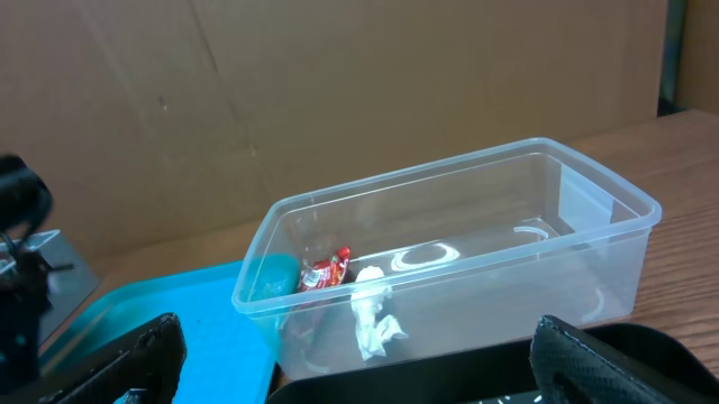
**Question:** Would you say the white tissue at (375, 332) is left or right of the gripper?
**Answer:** Right, that's it.

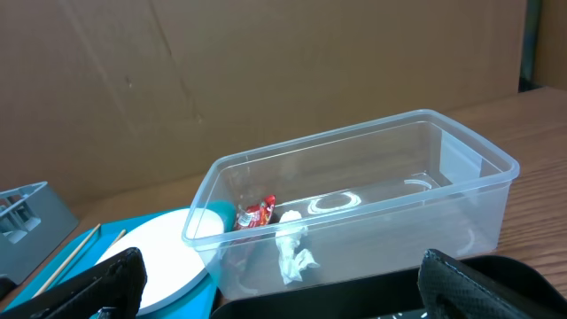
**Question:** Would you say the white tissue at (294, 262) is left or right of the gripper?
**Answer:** Right, that's it.

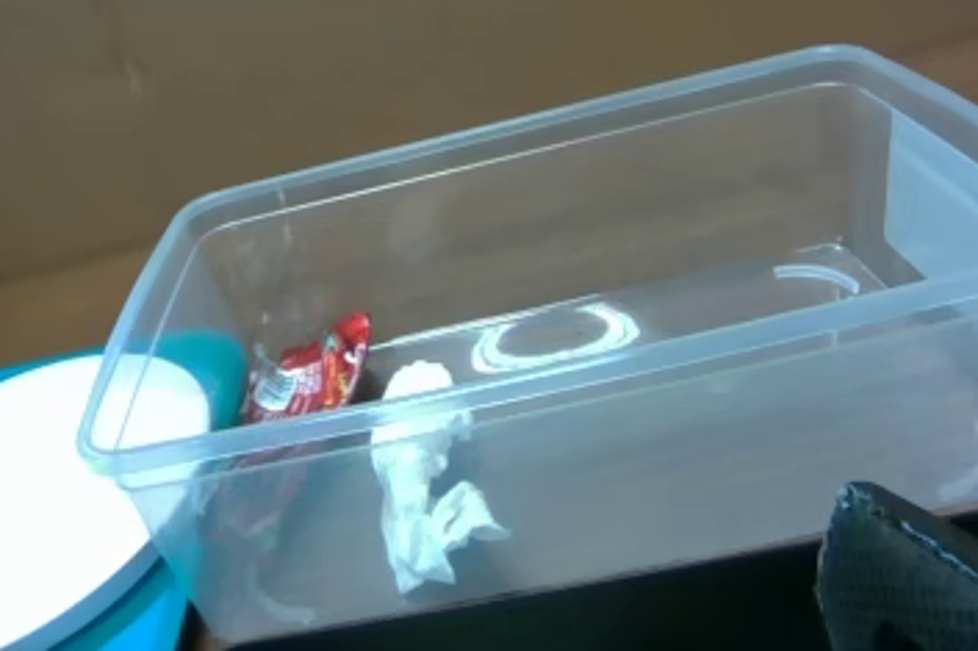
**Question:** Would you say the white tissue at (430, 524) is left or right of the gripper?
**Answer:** Right, that's it.

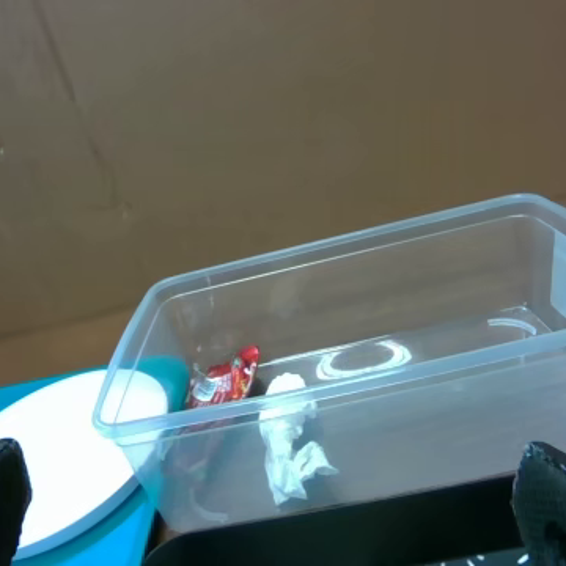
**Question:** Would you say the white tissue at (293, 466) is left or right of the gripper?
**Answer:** Right, that's it.

